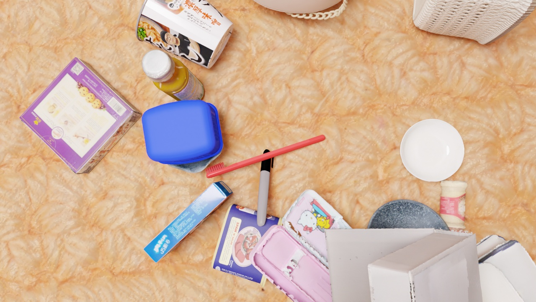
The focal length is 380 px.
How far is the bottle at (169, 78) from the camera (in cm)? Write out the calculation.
Endpoints: (149, 51), (198, 99)
Physical span ≈ 10.6 cm
Apparent span = sqrt((198 - 149)^2 + (99 - 51)^2) = 69 px
Distance from the camera = focal length * physical span / apparent span = 380 * 10.6 / 69 = 58.4 cm
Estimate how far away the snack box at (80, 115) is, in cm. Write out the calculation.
Endpoints: (47, 87), (113, 147)
Physical span ≈ 15.5 cm
Apparent span = sqrt((113 - 47)^2 + (147 - 87)^2) = 89 px
Distance from the camera = focal length * physical span / apparent span = 380 * 15.5 / 89 = 66.2 cm
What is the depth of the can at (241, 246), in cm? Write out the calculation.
Endpoints: (255, 210), (235, 275)
Physical span ≈ 11.4 cm
Apparent span = sqrt((255 - 235)^2 + (275 - 210)^2) = 68 px
Distance from the camera = focal length * physical span / apparent span = 380 * 11.4 / 68 = 63.7 cm
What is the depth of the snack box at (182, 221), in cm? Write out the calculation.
Endpoints: (149, 257), (226, 184)
Physical span ≈ 17.2 cm
Apparent span = sqrt((226 - 149)^2 + (257 - 184)^2) = 106 px
Distance from the camera = focal length * physical span / apparent span = 380 * 17.2 / 106 = 61.7 cm
